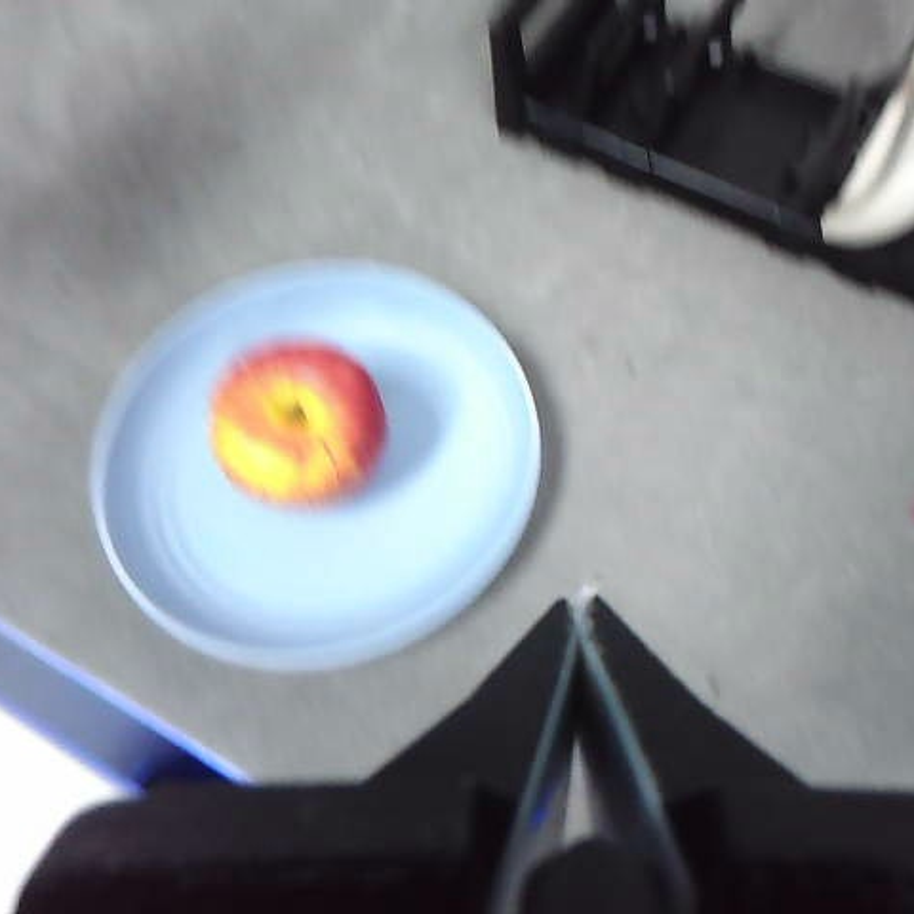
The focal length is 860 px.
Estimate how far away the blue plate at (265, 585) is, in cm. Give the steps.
Actual size ≈ 19.8 cm
Opposite edges: (102, 537), (530, 394)
Size in pixels = sqrt((530 - 102)^2 + (537 - 394)^2) = 451 px
Depth = focal length * actual size / size in pixels = 860 * 19.8 / 451 = 37.8 cm
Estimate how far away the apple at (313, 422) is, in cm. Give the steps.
Actual size ≈ 6.7 cm
Opposite edges: (212, 422), (385, 422)
Size in pixels = 385 - 212 = 173 px
Depth = focal length * actual size / size in pixels = 860 * 6.7 / 173 = 33.3 cm
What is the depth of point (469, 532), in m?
0.395
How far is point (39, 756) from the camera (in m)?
0.355
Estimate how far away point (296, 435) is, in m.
0.338
